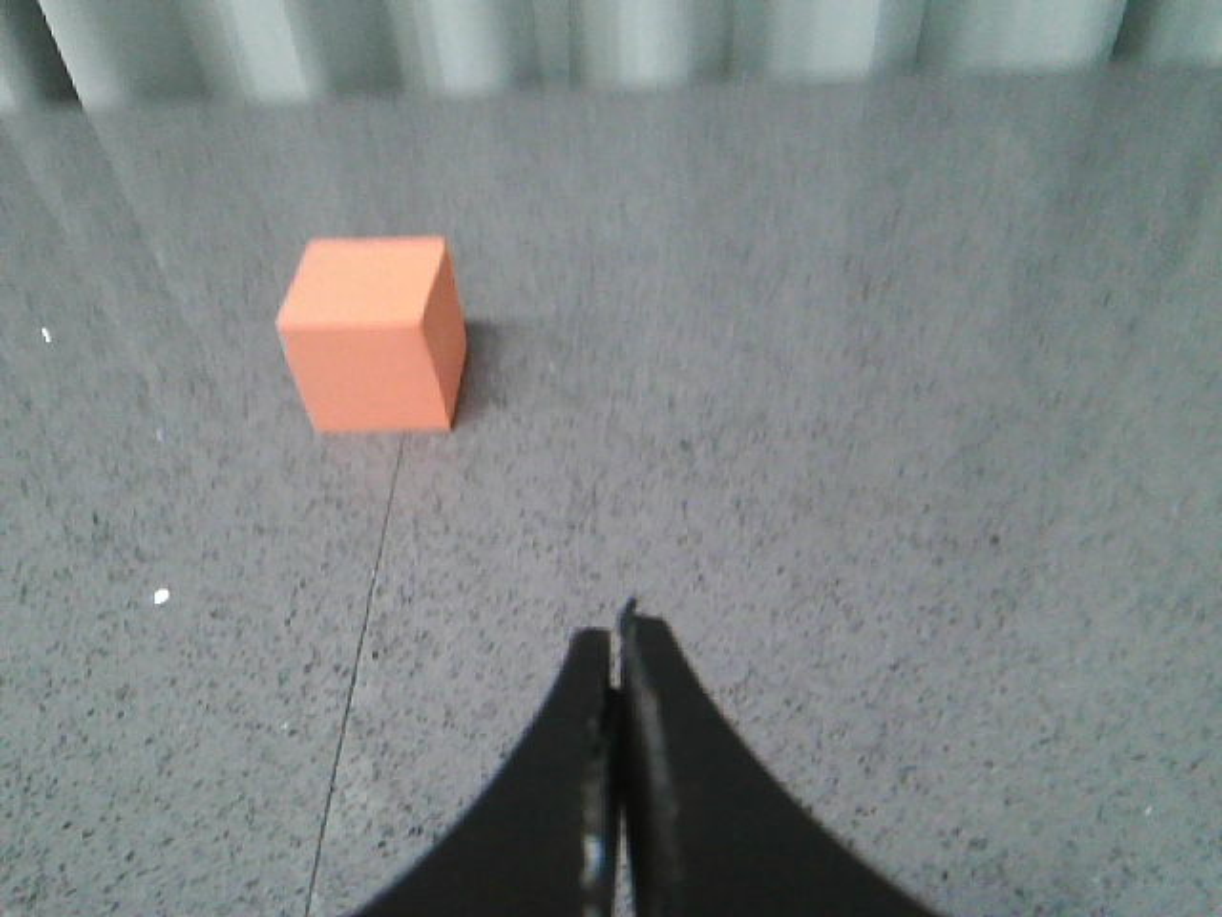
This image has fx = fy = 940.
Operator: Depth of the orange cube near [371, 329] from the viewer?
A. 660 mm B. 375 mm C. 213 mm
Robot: B
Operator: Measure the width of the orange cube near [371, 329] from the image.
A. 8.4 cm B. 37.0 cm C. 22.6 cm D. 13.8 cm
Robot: A
